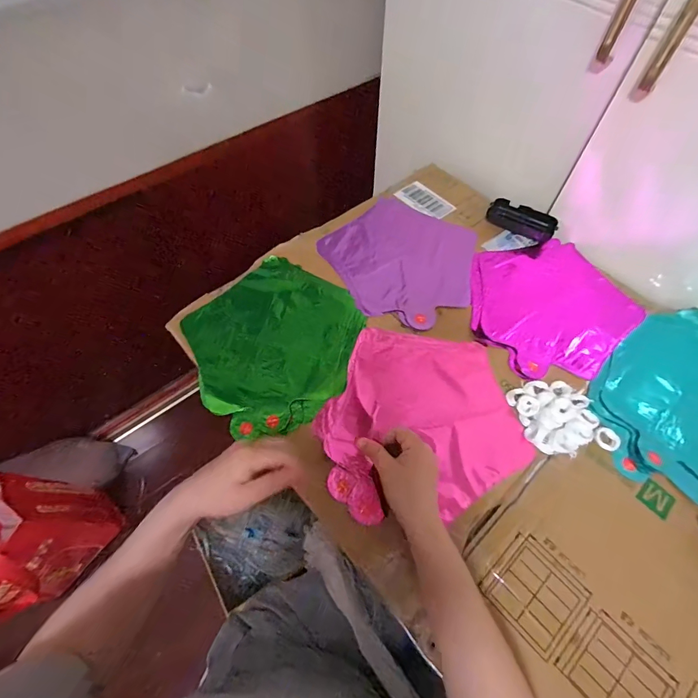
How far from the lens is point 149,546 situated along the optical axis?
34.7 cm

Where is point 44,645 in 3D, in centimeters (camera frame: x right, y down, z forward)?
(-26.4, 25.7, 32.9)

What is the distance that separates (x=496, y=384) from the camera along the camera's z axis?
1.606 ft

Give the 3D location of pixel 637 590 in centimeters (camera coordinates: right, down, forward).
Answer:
(29.5, 24.7, 38.7)

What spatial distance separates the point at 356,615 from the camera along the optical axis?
1.614 feet

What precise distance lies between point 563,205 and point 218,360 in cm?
58.4

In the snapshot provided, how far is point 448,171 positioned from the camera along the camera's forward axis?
29.47 inches

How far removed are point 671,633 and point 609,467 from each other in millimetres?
158

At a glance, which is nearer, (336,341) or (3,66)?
(336,341)

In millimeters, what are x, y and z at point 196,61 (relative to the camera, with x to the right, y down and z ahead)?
(-288, -544, 717)

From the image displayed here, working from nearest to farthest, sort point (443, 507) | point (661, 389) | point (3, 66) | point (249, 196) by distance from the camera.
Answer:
point (443, 507) < point (661, 389) < point (3, 66) < point (249, 196)

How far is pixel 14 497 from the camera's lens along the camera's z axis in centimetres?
79.2

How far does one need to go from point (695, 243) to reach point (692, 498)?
347 mm

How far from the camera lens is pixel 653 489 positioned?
431 millimetres

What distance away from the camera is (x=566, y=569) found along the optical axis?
1.295ft

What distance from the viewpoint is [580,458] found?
44.8cm

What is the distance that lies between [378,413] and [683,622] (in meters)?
0.364

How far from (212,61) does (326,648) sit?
98.4 centimetres

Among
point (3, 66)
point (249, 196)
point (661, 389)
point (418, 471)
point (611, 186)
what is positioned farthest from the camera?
point (249, 196)

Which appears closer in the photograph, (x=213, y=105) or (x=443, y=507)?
(x=443, y=507)

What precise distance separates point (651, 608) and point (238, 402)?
1.617 ft

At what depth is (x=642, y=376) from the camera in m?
0.510

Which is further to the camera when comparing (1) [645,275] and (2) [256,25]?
(2) [256,25]
